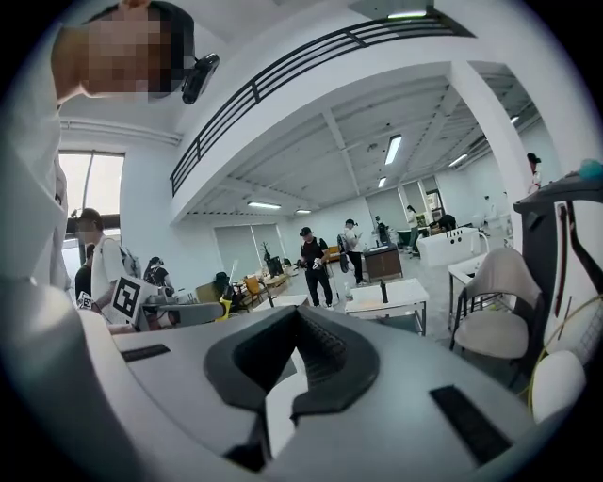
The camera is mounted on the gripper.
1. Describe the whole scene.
A wide fisheye view looks past a dark gripper into a bright room with white walls and ceiling lights. Several people are standing or working around tables and equipment, and a person with a blurred face is close to the camera at the upper left. A balcony with a black railing curves overhead, and a pale chair stands on the right.
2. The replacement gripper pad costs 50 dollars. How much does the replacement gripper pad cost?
50 dollars
3. Find the real distance, not the image one, between the spot at pixel x=187, y=253 and the hall at x=316, y=254. (in m) Just the number.
3.23
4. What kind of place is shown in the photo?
It is a large indoor workspace with white walls, tables and an upper level.
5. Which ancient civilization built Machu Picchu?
Machu Picchu was built by the Inca civilization.
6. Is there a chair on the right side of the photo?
Yes, there is.
